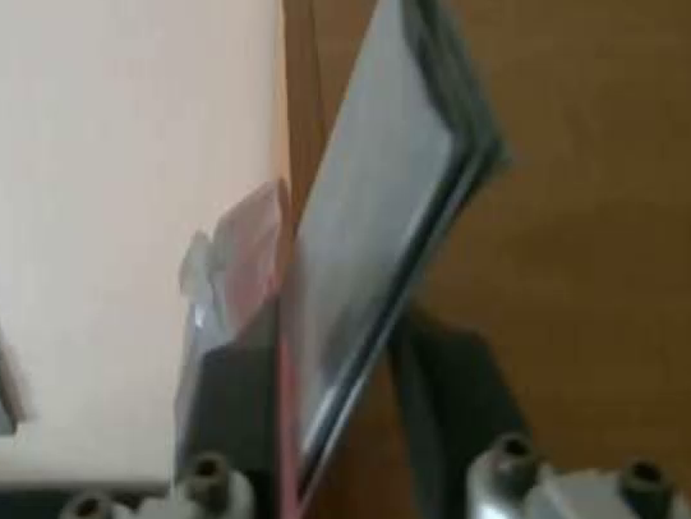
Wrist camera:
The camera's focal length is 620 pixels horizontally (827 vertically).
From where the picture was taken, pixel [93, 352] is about 50.5 cm away.
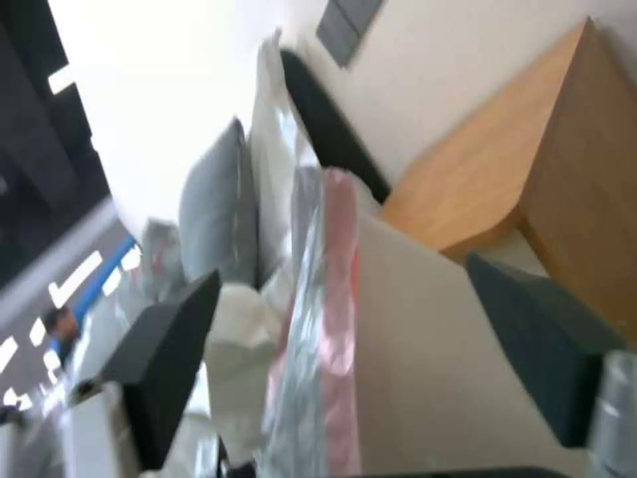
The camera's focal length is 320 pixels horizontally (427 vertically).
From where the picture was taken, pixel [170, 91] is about 135.1 cm away.
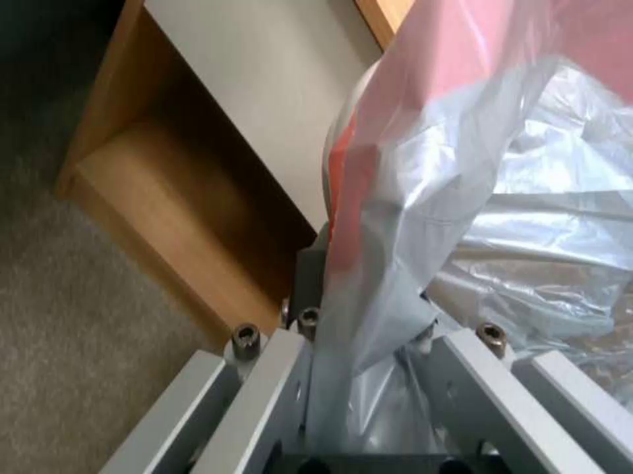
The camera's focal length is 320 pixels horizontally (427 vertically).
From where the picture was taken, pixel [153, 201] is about 46.0 cm away.
